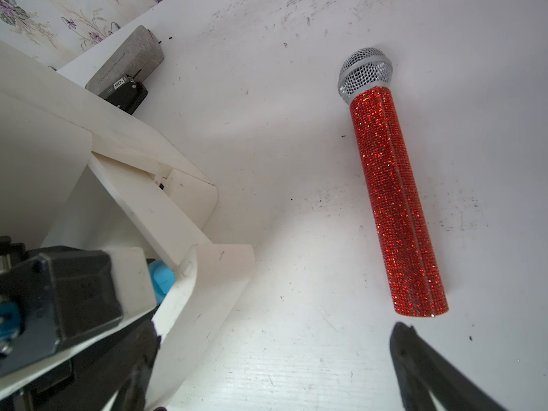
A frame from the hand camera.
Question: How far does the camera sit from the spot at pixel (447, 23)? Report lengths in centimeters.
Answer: 24.1 cm

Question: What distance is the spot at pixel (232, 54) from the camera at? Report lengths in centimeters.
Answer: 34.5 cm

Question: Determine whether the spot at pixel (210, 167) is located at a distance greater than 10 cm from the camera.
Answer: yes

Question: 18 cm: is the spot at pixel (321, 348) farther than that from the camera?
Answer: yes

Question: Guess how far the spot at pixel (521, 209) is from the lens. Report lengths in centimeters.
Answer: 19.4 cm

